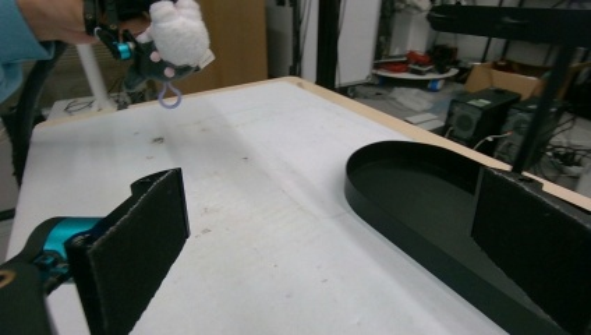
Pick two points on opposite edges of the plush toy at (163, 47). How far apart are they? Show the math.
Real span ≈ 7.1 cm
Edge pixels: (138, 36), (206, 65)
Apparent span = sqrt((206 - 138)^2 + (65 - 36)^2) = 74 px
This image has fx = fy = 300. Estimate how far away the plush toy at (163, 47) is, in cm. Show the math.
Depth = focal length * real span / apparent span = 300 * 7.1 / 74 = 28.8 cm
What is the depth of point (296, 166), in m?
0.409
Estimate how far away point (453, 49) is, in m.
3.174
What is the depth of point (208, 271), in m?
0.262
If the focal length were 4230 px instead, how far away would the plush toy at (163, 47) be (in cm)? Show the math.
Depth = focal length * real span / apparent span = 4230 * 7.1 / 74 = 405.9 cm
